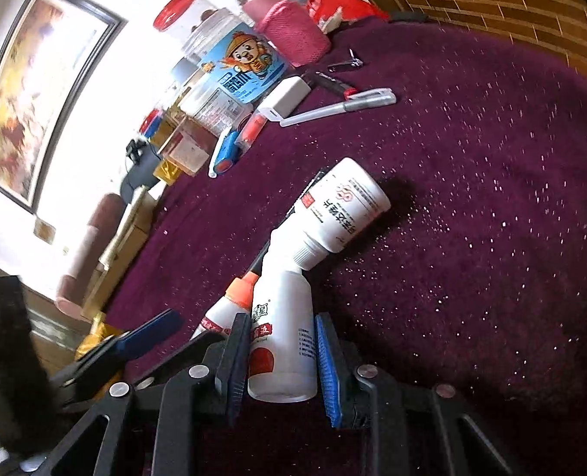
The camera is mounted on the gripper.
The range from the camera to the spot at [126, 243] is 44 centimeters.
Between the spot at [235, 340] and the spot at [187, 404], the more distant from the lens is the spot at [235, 340].
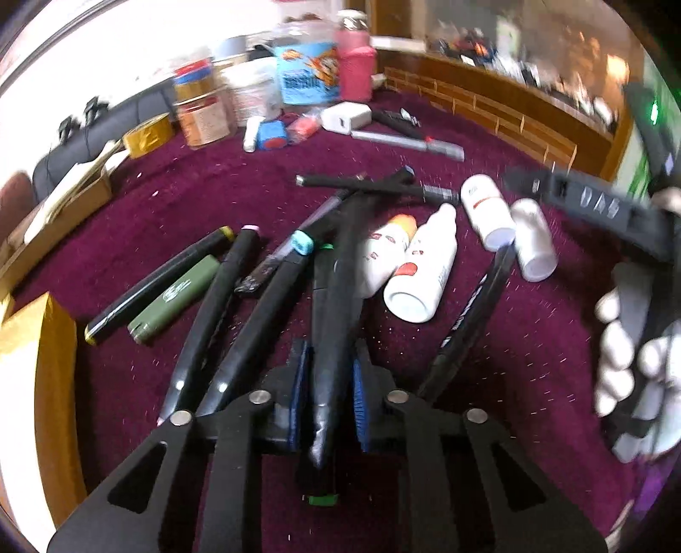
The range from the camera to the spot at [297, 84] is 30 centimeters.
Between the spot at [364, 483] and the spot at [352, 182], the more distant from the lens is the spot at [352, 182].
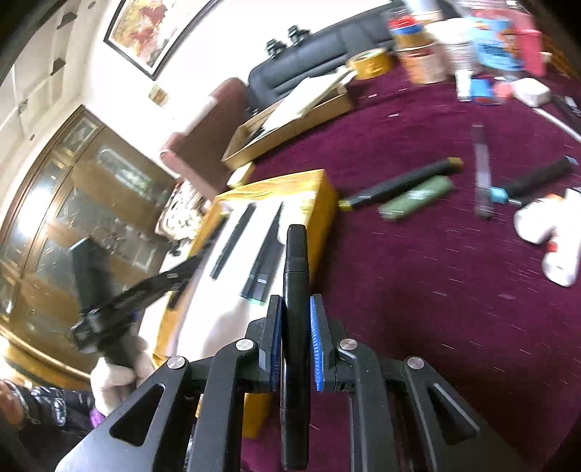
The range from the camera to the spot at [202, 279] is 36 centimeters.
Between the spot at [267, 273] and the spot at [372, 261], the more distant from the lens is the spot at [267, 273].
